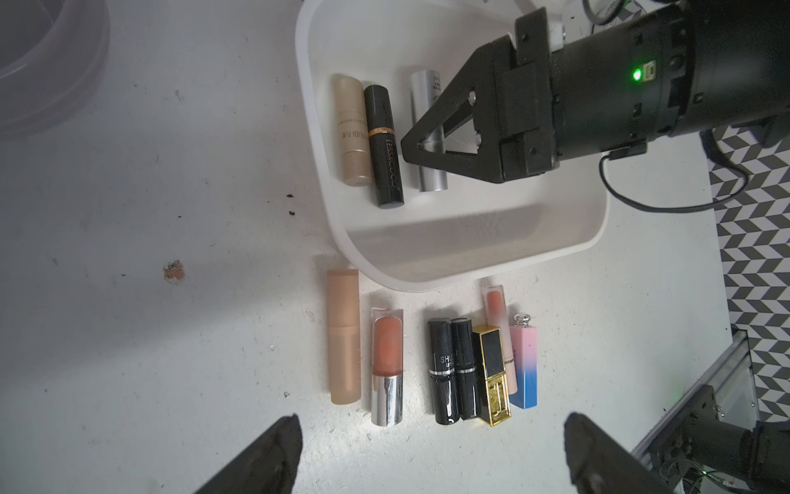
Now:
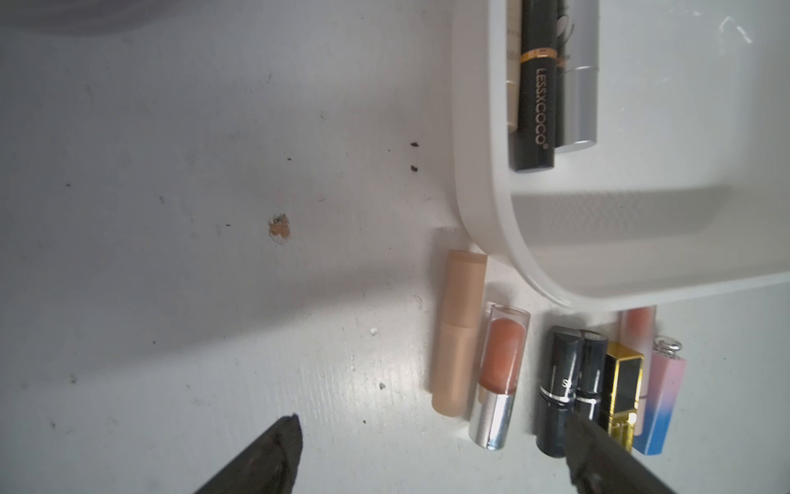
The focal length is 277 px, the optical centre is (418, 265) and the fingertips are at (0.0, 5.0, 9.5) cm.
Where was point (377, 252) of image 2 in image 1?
[267, 280]
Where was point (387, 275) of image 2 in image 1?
[278, 298]
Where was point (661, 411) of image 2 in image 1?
[527, 370]
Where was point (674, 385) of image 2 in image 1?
[532, 347]
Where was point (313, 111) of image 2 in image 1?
[198, 180]
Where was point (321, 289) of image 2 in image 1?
[218, 318]
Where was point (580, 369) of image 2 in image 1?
[454, 348]
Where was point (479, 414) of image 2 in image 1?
[376, 400]
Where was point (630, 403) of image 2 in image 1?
[498, 366]
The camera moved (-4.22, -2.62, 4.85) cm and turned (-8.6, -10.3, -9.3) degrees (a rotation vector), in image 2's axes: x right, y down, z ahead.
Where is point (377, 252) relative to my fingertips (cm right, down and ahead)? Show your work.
Match in image 1: (267, 280)
Lens distortion: small
Corrected for the turn = (267, 280) rotated by (8.6, 10.3, 9.3) degrees = (328, 220)
Parallax in x = 328 - 377 = -49 px
Pixels from centre = 328 - 418 = -90 px
Depth = (focal length · move right - pixels from centre · move ahead) / parallax = (277 · (-4.22) - (-90) · 4.85) / (-49) = (-1168.94 - (-436.5)) / (-49) = -732.44 / (-49) = 14.9 cm
Right of the camera = (x - centre x) · depth / focal length = (377 - 418) · 14.9 / 277 = -2.2 cm
Down from the camera = (y - centre y) · depth / focal length = (252 - 265) · 14.9 / 277 = -0.7 cm
From the fingertips = (right, down, depth) - fingertips = (-2.2, -0.7, 14.9) - (0.0, 5.0, 9.5) = (-2.2, -5.7, 5.4) cm
Between the fingers? no
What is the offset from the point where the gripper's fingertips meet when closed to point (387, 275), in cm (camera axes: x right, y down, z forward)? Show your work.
Match in image 1: (278, 298)
Lens distortion: small
Corrected for the turn = (278, 298) rotated by (8.6, 10.3, 9.3) degrees = (336, 238)
Parallax in x = 336 - 387 = -51 px
Pixels from centre = 336 - 418 = -82 px
Depth = (focal length · move right - pixels from centre · move ahead) / parallax = (277 · (-4.22) - (-82) · 4.85) / (-51) = (-1168.94 - (-397.7)) / (-51) = -771.24 / (-51) = 15.1 cm
Right of the camera = (x - centre x) · depth / focal length = (387 - 418) · 15.1 / 277 = -1.7 cm
Down from the camera = (y - centre y) · depth / focal length = (275 - 265) · 15.1 / 277 = 0.5 cm
From the fingertips = (right, down, depth) - fingertips = (-1.7, 0.5, 15.1) - (0.0, 5.0, 9.5) = (-1.7, -4.5, 5.6) cm
Between the fingers? no
